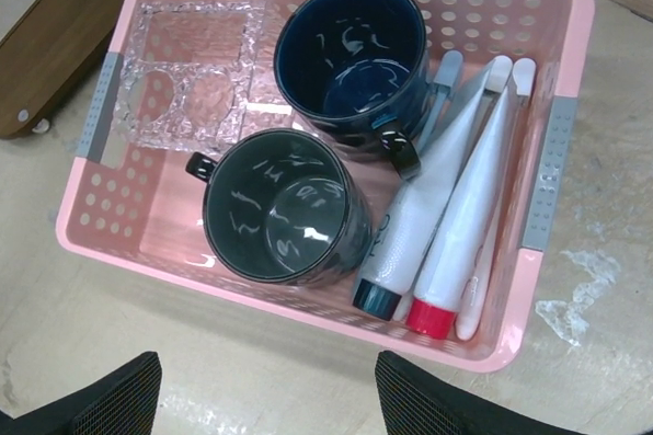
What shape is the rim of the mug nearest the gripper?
Its rim is round.
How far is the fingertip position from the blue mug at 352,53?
9.9 inches away.
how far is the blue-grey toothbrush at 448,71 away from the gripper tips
Around 10.1 inches to the blue-grey toothbrush at 448,71.
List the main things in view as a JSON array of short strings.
["basket", "mug", "mug", "tube", "tube", "toothbrushes", "clear plastic tray", "gripper fingers"]
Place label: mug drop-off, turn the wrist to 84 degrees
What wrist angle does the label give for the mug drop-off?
The label gives a wrist angle of 84 degrees.
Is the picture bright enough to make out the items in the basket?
Yes, the scene is well lit and the items are easy to make out.
